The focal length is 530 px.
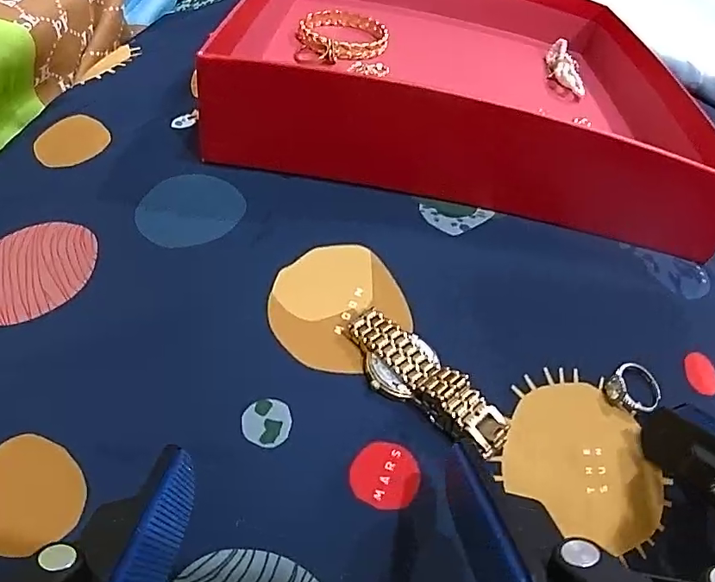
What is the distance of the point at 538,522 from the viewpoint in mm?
85

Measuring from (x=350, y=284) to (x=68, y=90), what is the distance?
196mm

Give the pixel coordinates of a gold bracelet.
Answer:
(343, 35)

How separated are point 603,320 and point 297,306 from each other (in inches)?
4.43

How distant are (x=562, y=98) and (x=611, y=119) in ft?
0.11

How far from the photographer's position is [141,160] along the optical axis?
7.98 inches

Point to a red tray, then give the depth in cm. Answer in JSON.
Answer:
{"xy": [436, 166], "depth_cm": 19.7}

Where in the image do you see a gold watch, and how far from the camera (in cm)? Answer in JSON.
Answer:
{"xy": [423, 374], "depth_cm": 15.0}

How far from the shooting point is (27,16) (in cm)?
20.9

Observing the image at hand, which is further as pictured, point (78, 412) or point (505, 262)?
point (505, 262)

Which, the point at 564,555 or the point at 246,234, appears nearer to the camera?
the point at 564,555

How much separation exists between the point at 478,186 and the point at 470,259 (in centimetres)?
3.2

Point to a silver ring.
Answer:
(630, 389)

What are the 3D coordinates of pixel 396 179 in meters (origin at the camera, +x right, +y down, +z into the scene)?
(0.015, -0.043, 0.203)

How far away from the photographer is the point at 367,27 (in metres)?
0.31

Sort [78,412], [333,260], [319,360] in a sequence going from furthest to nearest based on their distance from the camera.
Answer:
[333,260], [319,360], [78,412]

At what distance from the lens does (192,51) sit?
0.898 feet

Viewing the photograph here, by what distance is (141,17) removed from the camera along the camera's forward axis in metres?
0.31

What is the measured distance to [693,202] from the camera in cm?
19.3

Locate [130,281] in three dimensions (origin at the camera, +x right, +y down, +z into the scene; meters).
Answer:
(-0.073, -0.003, 0.161)

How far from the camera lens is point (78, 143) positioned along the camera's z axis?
0.20 meters
